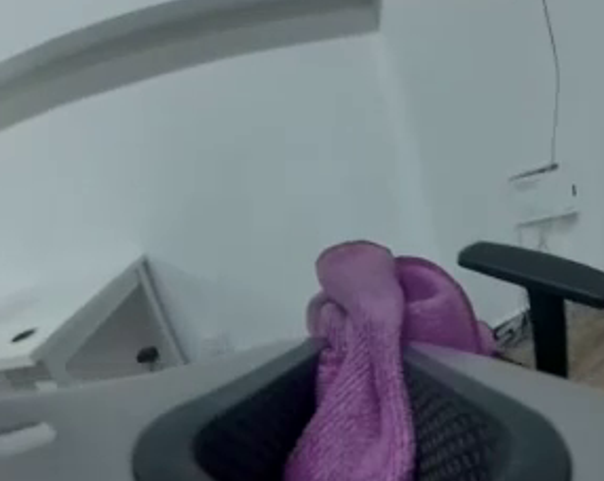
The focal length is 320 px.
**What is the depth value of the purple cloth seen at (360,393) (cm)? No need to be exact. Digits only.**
10

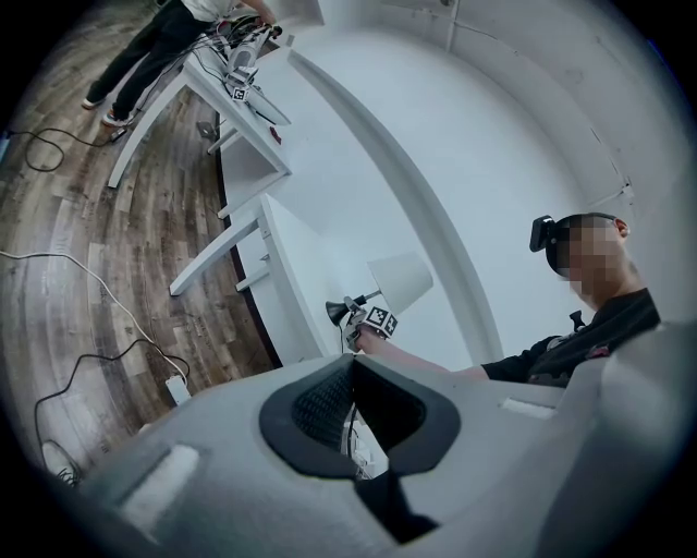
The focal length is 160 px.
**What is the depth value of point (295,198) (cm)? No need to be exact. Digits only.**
107

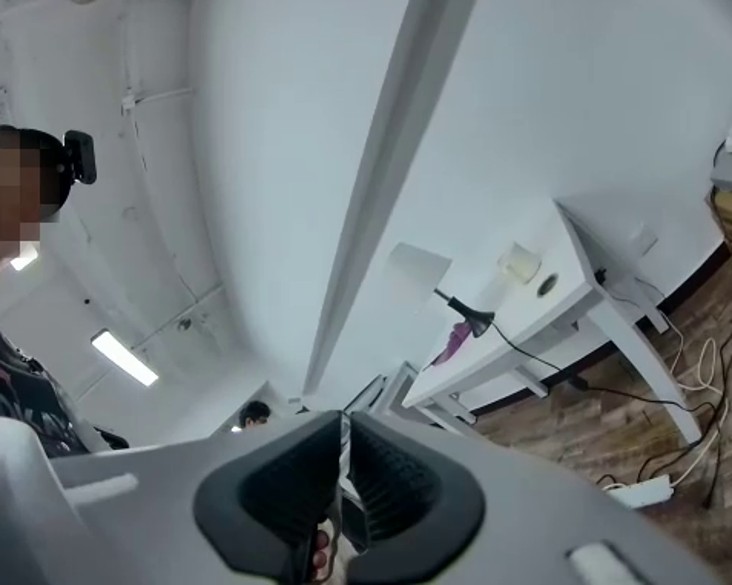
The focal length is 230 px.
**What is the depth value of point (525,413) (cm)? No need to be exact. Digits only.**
112

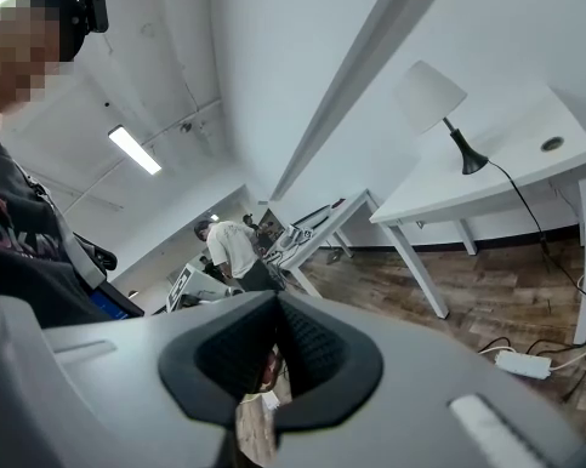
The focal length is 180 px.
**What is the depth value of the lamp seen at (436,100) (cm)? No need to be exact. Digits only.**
35

